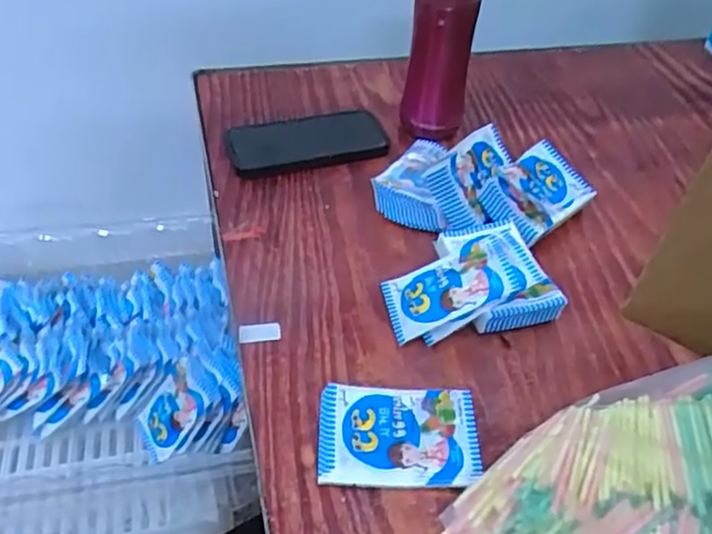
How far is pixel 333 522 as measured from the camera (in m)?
0.42

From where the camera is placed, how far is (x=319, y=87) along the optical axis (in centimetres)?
83.7

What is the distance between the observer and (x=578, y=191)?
25.27 inches

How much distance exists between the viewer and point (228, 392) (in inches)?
25.61

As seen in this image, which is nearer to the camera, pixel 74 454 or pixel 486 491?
pixel 486 491

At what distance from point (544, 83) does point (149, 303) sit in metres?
0.59

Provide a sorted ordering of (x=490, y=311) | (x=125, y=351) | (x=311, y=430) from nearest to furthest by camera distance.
(x=311, y=430), (x=490, y=311), (x=125, y=351)

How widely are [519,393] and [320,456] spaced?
0.515ft

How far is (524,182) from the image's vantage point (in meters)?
0.62

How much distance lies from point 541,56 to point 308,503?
2.400 feet

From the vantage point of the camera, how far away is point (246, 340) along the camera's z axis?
1.717 ft

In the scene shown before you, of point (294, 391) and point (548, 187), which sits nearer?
point (294, 391)

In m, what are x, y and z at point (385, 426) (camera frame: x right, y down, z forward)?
(0.021, 0.112, 0.465)

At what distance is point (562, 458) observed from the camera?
0.40m

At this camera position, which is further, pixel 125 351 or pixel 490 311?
pixel 125 351

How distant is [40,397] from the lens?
0.68m

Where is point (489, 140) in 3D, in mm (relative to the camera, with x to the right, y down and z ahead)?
(130, -123, 648)

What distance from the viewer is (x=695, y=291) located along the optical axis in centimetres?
45.4

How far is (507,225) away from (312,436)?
260 millimetres

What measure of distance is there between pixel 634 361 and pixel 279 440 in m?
0.28

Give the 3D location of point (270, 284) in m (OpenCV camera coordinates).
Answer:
(-0.074, 0.016, 0.578)

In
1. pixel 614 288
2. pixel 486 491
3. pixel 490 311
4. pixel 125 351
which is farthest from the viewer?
pixel 125 351

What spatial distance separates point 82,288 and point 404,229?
0.39 metres
